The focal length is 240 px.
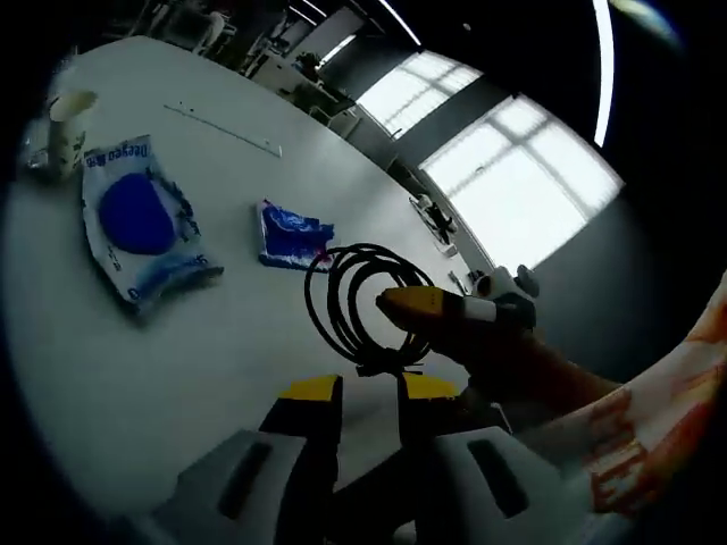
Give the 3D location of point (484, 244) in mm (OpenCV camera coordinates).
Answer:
(1140, -258, 2212)

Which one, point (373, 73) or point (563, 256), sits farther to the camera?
point (373, 73)

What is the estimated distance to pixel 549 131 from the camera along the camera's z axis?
71.27 inches

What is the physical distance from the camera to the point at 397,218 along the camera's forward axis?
0.88 m

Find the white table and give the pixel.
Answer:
(170, 363)

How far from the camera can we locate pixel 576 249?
1576 millimetres

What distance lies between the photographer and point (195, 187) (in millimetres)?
230

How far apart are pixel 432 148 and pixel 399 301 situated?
3.04m

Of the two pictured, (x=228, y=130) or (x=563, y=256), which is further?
(x=563, y=256)

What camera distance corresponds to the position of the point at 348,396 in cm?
24.0

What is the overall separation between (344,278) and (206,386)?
0.879 feet

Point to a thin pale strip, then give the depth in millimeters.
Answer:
(223, 127), 340 millimeters

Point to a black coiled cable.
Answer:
(350, 298)

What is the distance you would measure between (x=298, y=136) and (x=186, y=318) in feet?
2.09

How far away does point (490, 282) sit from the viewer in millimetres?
252

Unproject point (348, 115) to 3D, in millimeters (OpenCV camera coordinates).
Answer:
(-319, -2163, 2832)

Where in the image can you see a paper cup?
(67,122)

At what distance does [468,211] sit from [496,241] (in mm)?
459

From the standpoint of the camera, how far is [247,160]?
1.145ft

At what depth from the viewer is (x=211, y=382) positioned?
0.467 ft

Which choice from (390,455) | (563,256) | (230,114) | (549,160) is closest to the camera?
(390,455)
